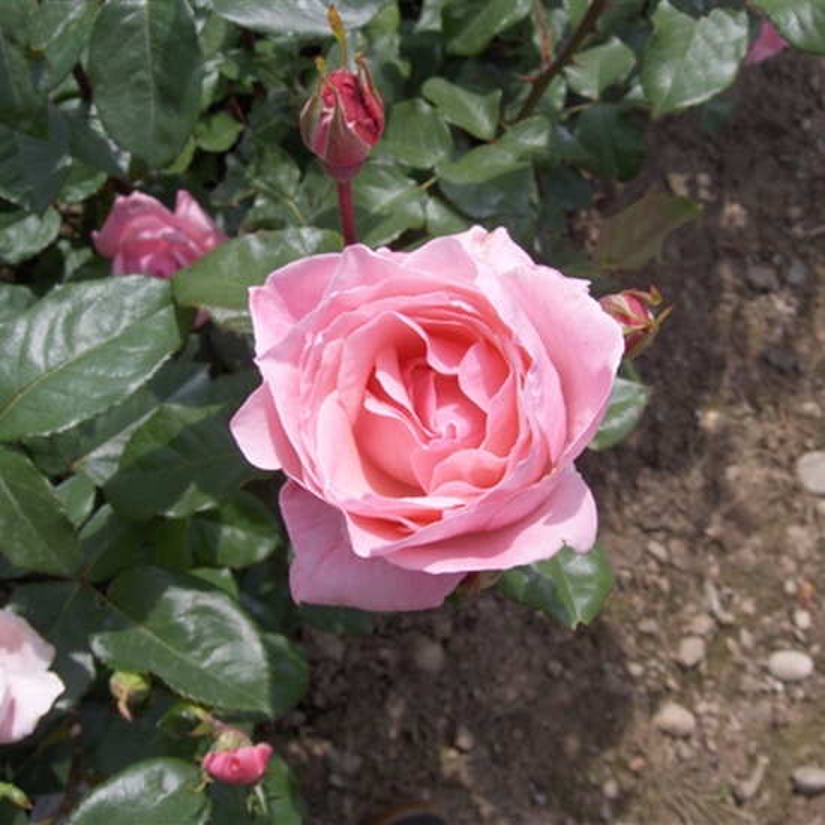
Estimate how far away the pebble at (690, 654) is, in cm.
76.2
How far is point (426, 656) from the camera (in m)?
0.737
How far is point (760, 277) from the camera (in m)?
0.875
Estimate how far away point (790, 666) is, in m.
0.760
